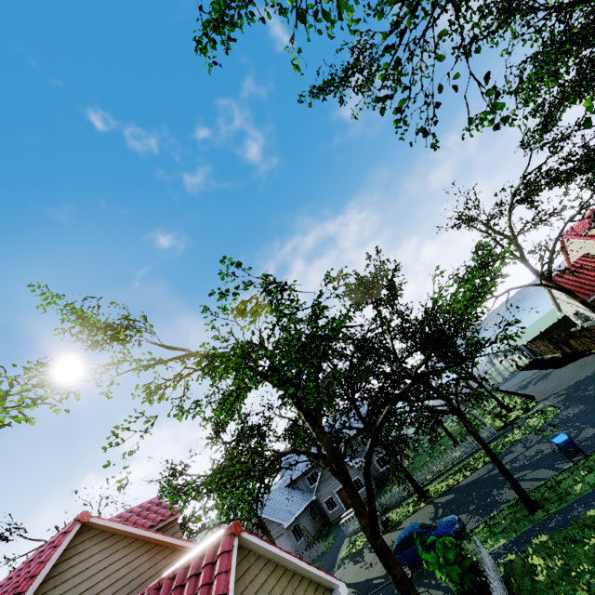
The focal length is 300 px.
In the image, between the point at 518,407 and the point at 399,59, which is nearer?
the point at 399,59

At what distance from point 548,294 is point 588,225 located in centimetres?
783

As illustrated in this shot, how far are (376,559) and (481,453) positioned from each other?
11150 mm

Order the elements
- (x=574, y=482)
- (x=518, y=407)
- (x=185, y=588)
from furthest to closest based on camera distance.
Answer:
1. (x=518, y=407)
2. (x=574, y=482)
3. (x=185, y=588)

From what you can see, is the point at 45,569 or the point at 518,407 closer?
the point at 45,569

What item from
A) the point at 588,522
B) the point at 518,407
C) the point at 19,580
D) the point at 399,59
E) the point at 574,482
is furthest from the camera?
the point at 518,407

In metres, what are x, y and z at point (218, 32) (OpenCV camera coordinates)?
(-1.38, -4.60, 5.16)

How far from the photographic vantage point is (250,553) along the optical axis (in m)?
8.01

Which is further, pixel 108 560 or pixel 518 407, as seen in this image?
pixel 518 407

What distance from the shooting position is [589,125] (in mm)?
2572

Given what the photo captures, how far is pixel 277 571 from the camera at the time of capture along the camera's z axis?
829cm

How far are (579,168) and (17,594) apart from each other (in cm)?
3792

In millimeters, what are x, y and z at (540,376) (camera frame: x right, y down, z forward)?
(25754, 8421, 31516)

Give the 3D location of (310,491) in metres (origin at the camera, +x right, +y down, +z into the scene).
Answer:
(1.73, 24.90, 38.22)

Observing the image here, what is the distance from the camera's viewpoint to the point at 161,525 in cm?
1202

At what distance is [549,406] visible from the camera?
73.5ft

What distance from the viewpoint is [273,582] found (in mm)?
7945

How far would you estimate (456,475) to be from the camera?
22.4m

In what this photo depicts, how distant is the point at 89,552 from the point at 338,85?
31.4 meters

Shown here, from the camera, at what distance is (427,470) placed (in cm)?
2570

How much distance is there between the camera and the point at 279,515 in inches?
1257

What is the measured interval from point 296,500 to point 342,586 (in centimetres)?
3050

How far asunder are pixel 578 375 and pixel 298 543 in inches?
1195
